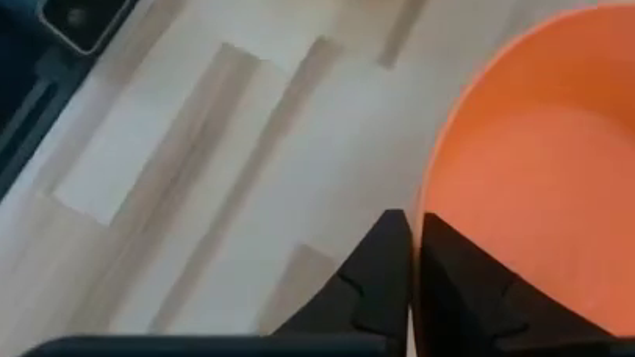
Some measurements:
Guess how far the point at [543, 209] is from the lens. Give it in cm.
About 13.4 cm from the camera.
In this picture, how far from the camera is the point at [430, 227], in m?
About 0.094 m from the camera.
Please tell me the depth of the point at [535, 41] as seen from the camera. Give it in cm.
About 11.2 cm from the camera.
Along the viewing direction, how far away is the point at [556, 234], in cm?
13.3 cm.
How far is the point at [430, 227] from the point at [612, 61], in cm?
~7.4 cm
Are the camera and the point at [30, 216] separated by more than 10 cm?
yes
